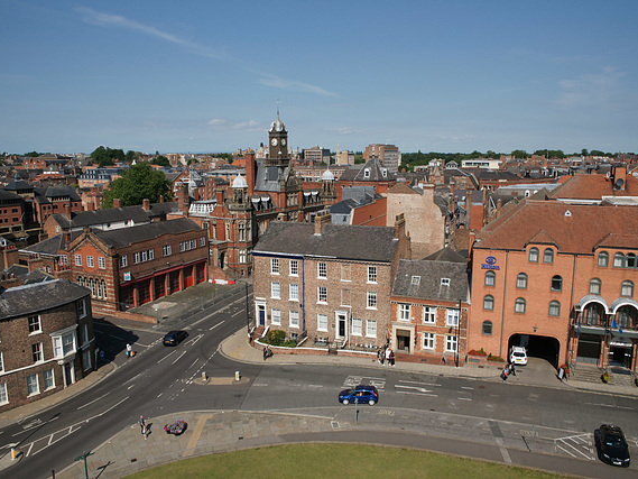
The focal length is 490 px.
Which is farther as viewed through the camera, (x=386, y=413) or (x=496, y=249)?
(x=496, y=249)

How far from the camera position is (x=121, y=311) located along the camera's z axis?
62.5m

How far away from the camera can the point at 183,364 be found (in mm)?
47426

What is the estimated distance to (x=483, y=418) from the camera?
120 ft

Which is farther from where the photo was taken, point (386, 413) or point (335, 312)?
point (335, 312)

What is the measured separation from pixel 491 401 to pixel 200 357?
27.4 m

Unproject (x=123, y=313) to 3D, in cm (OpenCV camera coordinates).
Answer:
(-2433, 924, 6100)

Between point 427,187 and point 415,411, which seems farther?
point 427,187

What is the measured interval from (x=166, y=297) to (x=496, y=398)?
47.1 metres

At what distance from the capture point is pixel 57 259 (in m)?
66.5

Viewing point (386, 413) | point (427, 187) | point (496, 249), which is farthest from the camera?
point (427, 187)

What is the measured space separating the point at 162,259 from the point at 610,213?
5475cm

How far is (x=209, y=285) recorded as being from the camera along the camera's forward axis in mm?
76075

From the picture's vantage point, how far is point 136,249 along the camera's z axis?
64.8m

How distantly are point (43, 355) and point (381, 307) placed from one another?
30257 millimetres

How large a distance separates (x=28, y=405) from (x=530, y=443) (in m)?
38.4

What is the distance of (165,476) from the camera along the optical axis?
30.2 metres

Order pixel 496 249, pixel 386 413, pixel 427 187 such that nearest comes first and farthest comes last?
1. pixel 386 413
2. pixel 496 249
3. pixel 427 187

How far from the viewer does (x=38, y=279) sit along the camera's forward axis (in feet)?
151

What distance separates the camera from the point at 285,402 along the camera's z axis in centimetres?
3938

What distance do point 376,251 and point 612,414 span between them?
2321 centimetres

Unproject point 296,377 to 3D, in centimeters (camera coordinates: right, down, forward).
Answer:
(-201, 1231, 4379)

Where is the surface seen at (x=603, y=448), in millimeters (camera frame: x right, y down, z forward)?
(18161, 13310, 31532)
